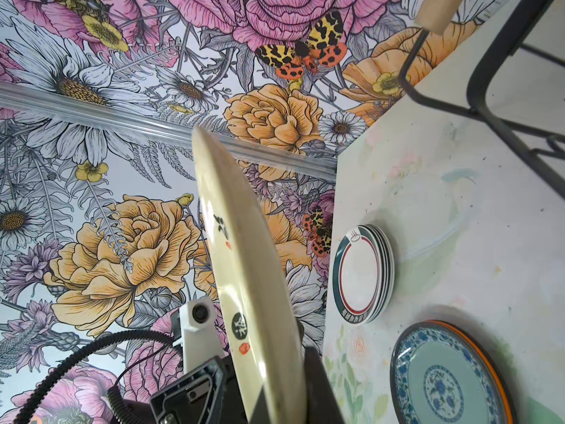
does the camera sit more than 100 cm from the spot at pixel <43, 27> No
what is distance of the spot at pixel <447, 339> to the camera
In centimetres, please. 27.0
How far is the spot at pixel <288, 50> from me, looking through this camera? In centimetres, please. 41.9
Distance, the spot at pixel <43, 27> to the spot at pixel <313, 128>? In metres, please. 0.533
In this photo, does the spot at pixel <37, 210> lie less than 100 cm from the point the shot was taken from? Yes
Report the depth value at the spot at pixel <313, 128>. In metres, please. 0.620
